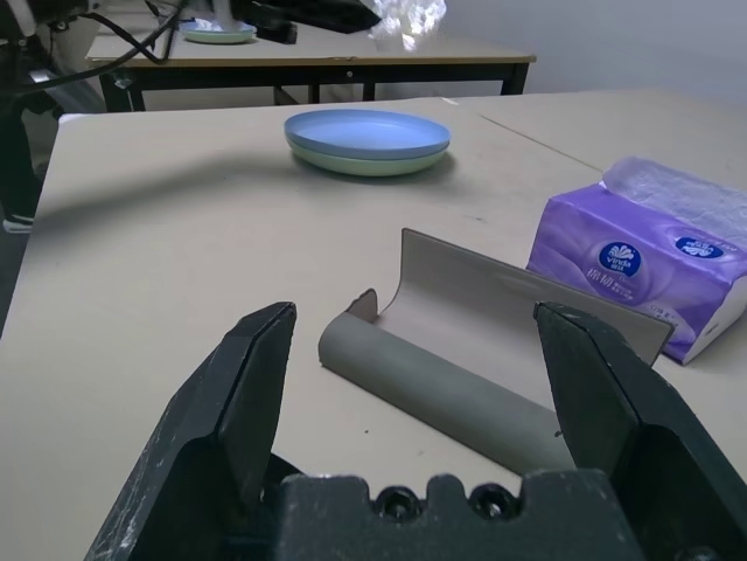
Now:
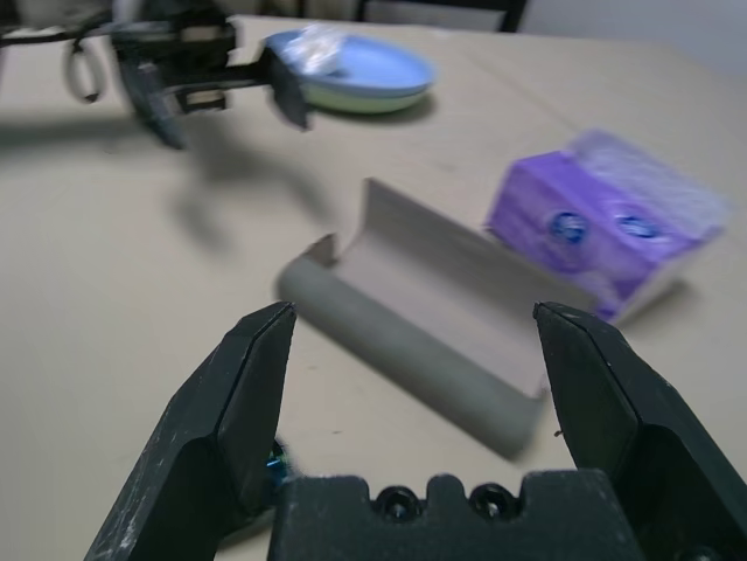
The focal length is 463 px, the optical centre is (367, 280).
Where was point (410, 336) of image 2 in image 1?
[470, 386]
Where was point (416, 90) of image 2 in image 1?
[436, 149]
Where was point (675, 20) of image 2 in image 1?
[673, 65]
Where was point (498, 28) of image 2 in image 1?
[502, 93]
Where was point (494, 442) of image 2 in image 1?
hidden
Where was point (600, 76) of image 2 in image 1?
[613, 121]
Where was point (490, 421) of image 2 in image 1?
hidden
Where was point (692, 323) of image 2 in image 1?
out of view
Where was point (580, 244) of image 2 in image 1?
[637, 274]
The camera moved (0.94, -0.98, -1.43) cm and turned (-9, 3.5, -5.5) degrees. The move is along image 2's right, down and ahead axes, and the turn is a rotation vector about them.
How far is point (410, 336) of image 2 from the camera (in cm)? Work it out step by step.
Match in image 1: (470, 386)
Lens distortion: small
Corrected for the turn = (470, 386) rotated by (9, -3.5, 5.5) degrees = (432, 319)
Parallax in x = 432 - 410 = 22 px
Pixels from centre = 432 - 367 = 65 px
Depth = (focal length * move right - pixels from centre * move ahead) / parallax = (463 * 0.94 - 65 * (-1.43)) / 22 = (435.22 - (-92.95)) / 22 = 528.17 / 22 = 24.0 cm
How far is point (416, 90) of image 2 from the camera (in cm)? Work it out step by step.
Match in image 1: (436, 149)
Lens distortion: small
Corrected for the turn = (436, 149) rotated by (9, -3.5, 5.5) degrees = (427, 74)
Parallax in y = 74 - 90 = -16 px
Pixels from centre = 74 - 280 = -206 px
Depth = (focal length * move down - pixels from centre * move ahead) / parallax = (463 * (-0.98) - (-206) * (-1.43)) / (-16) = (-453.74 - 294.58) / (-16) = -748.32 / (-16) = 46.8 cm
